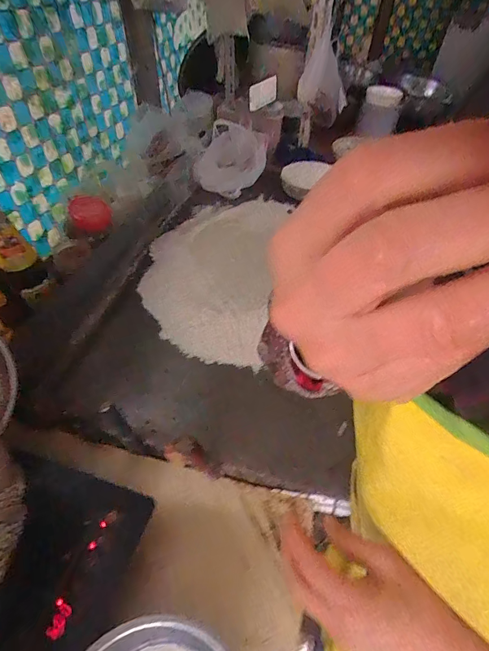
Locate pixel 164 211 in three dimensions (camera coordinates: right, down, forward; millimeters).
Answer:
(-225, -320, 989)

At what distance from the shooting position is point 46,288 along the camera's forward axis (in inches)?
25.56

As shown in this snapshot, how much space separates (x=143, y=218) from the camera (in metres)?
0.909

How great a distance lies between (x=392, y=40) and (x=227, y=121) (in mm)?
1572

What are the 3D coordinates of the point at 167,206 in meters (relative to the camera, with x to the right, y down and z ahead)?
(-0.217, -0.336, 0.989)

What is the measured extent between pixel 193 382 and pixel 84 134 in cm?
65.4

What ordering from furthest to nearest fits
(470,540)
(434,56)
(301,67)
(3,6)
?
(434,56) → (301,67) → (3,6) → (470,540)

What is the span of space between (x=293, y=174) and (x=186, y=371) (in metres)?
0.802

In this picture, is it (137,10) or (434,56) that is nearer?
(137,10)

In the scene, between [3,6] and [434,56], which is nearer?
[3,6]

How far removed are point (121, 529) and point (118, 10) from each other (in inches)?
49.10

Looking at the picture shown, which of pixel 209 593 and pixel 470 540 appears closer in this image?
pixel 470 540

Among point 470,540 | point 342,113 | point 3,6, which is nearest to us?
point 470,540

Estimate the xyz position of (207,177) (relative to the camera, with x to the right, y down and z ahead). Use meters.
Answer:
(-0.119, -0.475, 1.125)

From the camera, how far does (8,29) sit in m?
0.577

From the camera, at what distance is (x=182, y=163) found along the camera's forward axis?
1064 millimetres

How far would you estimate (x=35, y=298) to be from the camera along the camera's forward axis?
65.0cm

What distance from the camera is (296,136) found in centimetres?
129.5

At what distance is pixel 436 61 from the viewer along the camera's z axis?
2.020m

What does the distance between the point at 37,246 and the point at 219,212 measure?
0.514 metres

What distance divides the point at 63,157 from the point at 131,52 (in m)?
0.551

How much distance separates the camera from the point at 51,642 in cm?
37.7

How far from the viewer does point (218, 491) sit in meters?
0.529
